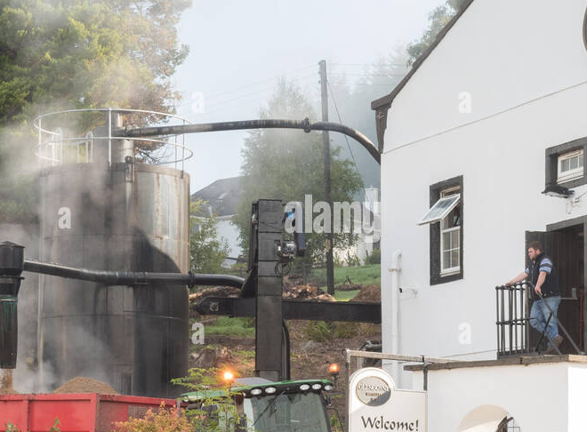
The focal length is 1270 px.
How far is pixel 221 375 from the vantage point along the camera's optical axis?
64.0 feet

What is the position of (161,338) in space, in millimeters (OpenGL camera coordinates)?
(-3076, -2853, -29605)

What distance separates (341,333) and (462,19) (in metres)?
23.0

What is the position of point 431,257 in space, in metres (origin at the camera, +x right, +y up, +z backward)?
(2.45, -0.73, -22.44)

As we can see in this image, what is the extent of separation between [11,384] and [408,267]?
801 cm

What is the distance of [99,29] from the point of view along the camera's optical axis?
46.4 metres

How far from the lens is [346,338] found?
143 ft

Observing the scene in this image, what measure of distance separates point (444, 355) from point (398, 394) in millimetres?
10319

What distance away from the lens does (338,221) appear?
57.5 meters

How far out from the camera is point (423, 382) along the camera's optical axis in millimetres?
11858

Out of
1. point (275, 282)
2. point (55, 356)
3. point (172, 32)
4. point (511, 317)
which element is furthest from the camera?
point (172, 32)

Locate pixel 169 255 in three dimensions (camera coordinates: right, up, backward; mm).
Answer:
(-2975, -954, -30561)

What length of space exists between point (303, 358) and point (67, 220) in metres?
13.6

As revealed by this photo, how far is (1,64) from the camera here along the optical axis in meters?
46.4

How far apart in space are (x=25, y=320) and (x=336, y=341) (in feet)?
34.1

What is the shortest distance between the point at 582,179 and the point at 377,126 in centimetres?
638

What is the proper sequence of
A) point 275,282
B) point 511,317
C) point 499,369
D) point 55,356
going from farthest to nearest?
1. point 55,356
2. point 275,282
3. point 511,317
4. point 499,369

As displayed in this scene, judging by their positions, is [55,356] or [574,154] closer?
[574,154]

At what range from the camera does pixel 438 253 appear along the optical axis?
22375mm

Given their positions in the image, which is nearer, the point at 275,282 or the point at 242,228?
the point at 275,282

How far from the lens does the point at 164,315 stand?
1173 inches

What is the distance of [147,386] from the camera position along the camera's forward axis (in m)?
29.2

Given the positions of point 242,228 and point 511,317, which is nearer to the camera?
point 511,317
